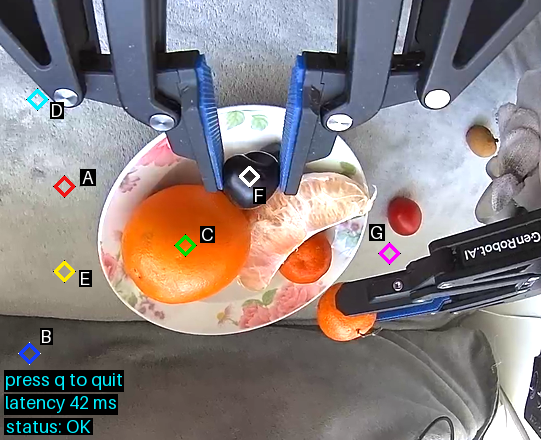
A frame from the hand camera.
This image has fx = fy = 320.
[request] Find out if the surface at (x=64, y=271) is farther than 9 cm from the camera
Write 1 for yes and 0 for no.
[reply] 1
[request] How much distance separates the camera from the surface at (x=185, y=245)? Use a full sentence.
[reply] The z-distance from the camera to the surface at (x=185, y=245) is 14.6 cm.
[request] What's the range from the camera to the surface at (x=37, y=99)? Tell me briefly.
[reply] The camera depth at the surface at (x=37, y=99) is 13.2 cm.
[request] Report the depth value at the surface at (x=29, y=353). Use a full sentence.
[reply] From where the picture was taken, the surface at (x=29, y=353) is about 18.4 cm away.
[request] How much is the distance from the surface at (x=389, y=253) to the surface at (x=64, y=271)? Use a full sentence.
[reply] distance from the surface at (x=389, y=253) to the surface at (x=64, y=271) is roughly 29.1 cm
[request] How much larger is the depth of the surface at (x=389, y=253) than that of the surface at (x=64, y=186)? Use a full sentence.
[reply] Relative to the surface at (x=64, y=186), the surface at (x=389, y=253) is further back by 13.9 cm.
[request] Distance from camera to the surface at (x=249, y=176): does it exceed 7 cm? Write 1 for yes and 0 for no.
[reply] 1
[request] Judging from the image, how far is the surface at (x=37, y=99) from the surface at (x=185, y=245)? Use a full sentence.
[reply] Going straight from the surface at (x=37, y=99) to the surface at (x=185, y=245) covers 11.9 cm.
